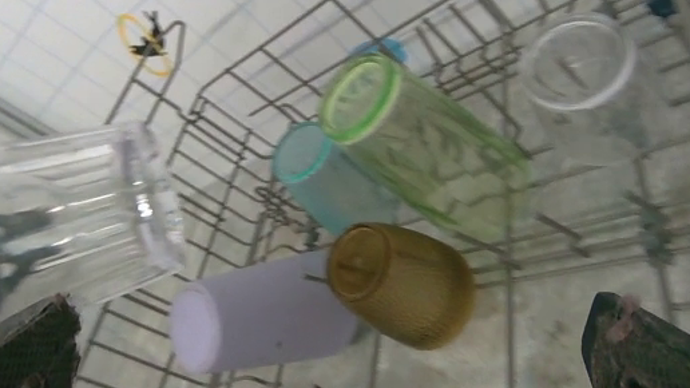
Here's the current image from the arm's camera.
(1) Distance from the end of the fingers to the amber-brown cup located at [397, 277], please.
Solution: 8.5 in.
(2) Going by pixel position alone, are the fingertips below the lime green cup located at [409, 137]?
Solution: Yes.
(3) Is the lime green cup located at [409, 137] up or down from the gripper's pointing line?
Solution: Down.
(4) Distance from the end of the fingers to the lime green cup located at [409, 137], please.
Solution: 8.7 in.
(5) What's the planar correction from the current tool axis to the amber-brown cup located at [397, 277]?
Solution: Right 1.6 in / down 5.2 in.
